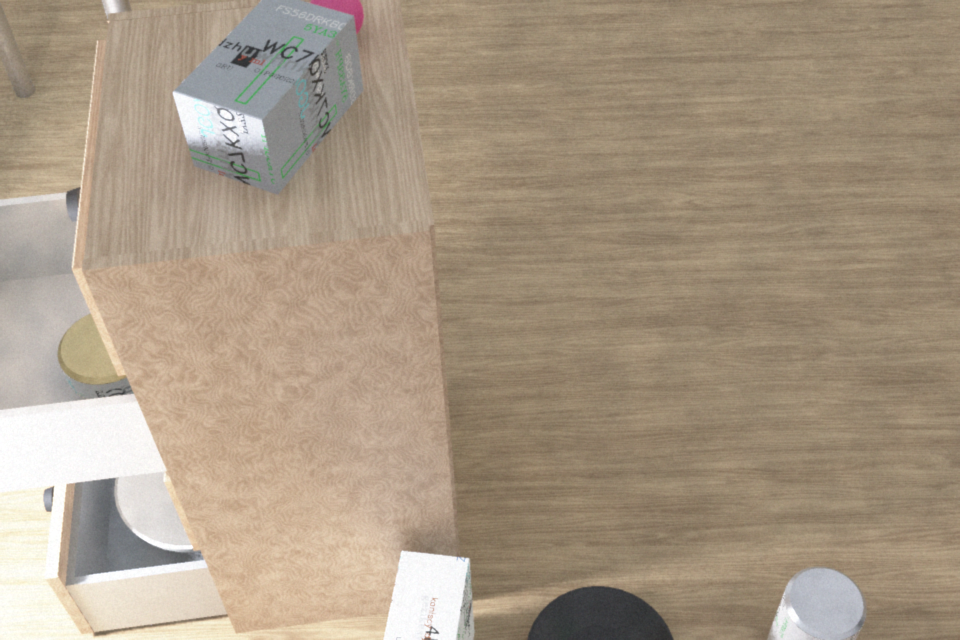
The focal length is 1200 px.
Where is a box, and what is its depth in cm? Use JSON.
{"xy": [271, 92], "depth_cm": 79.0}
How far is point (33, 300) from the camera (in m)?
1.126
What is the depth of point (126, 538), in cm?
126.9
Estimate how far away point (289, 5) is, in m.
0.850
